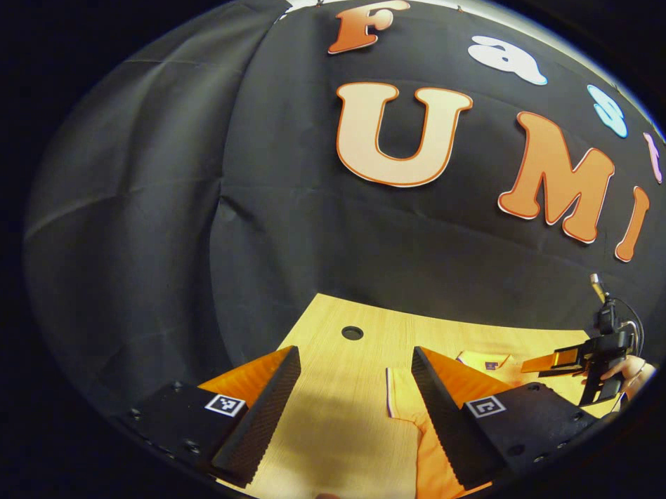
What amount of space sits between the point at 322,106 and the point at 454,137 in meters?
0.34

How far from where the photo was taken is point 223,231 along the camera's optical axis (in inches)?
20.97

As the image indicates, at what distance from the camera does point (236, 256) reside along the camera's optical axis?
56.4 cm

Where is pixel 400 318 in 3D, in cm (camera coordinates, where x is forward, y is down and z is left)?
(59.2, 22.3, -18.8)

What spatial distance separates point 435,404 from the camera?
78mm

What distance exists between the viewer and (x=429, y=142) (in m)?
0.42

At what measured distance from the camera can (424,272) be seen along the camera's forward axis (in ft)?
1.85

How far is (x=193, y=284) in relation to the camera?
48.4 cm

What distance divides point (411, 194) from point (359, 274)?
286mm

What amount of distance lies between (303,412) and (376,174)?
22.99 inches

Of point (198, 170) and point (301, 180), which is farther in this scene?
point (301, 180)

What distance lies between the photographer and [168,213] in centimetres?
38.6

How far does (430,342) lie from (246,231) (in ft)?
1.89

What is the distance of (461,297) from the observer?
0.55m

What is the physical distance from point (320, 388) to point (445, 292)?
1.441ft

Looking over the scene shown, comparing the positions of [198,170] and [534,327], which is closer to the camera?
[198,170]

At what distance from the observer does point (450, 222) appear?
480 mm

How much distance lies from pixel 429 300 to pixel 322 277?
1.065 ft

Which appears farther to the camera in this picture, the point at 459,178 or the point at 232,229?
the point at 232,229

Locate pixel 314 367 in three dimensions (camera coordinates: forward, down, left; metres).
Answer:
(0.400, 0.271, 0.044)

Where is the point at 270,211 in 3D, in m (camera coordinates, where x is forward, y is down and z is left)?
(0.554, -0.110, 0.160)
